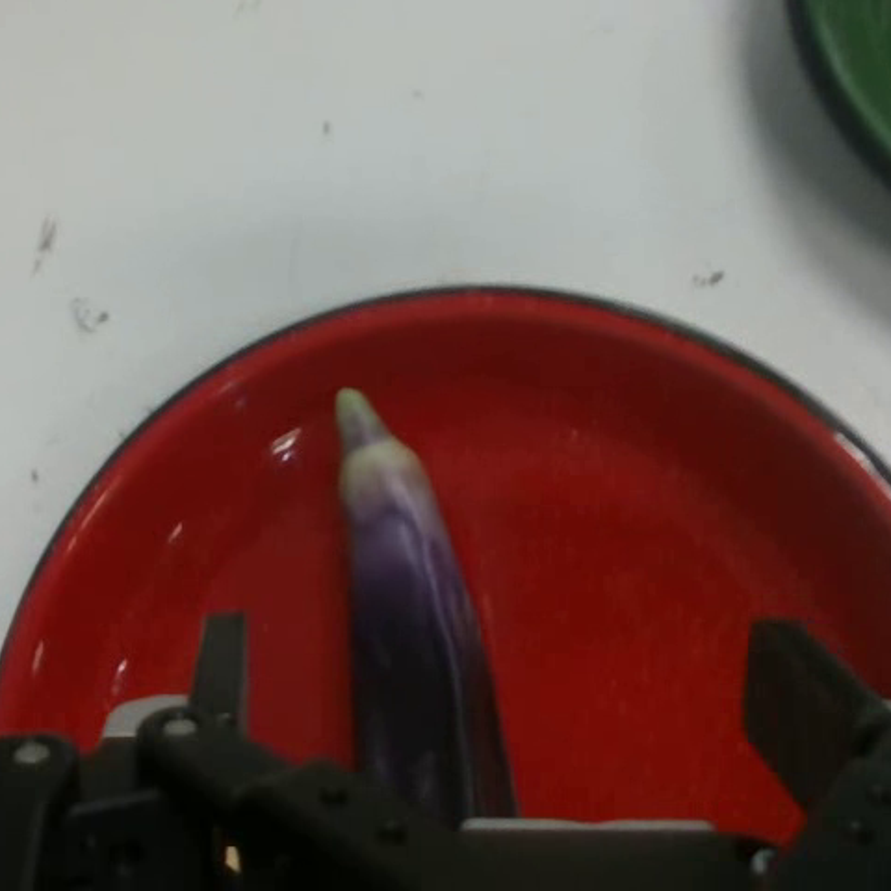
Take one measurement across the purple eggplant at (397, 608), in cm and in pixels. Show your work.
Real span ≈ 2.9 cm
Edge pixels: (349, 618), (467, 595)
Span in the image = sqrt((467 - 349)^2 + (618 - 595)^2) = 120 px
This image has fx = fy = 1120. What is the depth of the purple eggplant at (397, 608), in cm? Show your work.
Depth = focal length * real span / span in the image = 1120 * 2.9 / 120 = 27.1 cm
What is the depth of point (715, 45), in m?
0.311
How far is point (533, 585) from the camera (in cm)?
28.5
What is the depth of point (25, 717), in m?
0.298
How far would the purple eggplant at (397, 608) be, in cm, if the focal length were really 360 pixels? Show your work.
Depth = focal length * real span / span in the image = 360 * 2.9 / 120 = 8.7 cm
